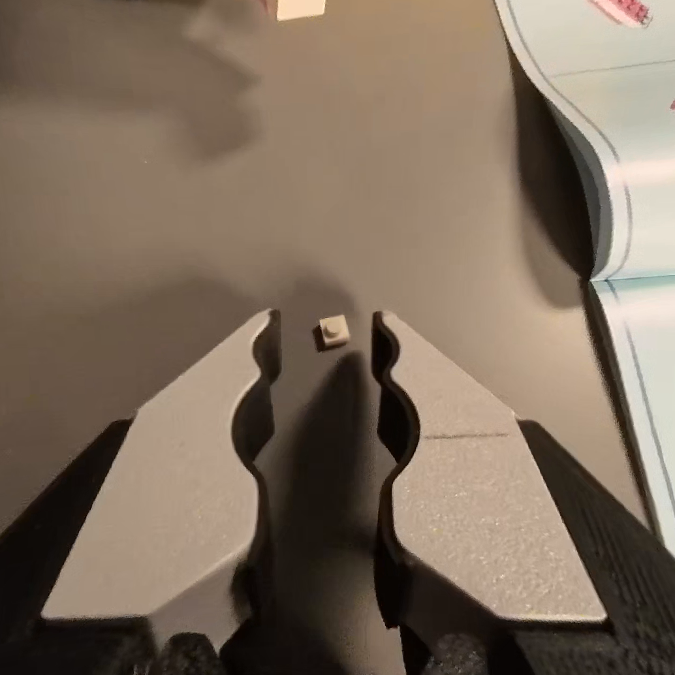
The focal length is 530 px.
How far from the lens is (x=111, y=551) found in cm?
7.0

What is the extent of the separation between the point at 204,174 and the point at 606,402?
152mm

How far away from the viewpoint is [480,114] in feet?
0.65

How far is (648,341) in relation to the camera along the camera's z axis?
15.9 cm

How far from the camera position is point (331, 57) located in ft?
0.70

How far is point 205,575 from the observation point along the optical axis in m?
0.07

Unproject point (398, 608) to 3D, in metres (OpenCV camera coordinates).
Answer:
(0.009, 0.039, 0.073)

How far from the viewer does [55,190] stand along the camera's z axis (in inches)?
7.45

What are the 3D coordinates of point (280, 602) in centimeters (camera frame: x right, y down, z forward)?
(-1.5, 7.0, 13.4)

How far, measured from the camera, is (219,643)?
72mm

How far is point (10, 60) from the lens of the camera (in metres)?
0.22

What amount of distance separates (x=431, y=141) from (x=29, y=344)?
0.15 meters

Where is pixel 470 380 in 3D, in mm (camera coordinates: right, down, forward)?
(27, 9, 106)

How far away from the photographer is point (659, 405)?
15.1 cm
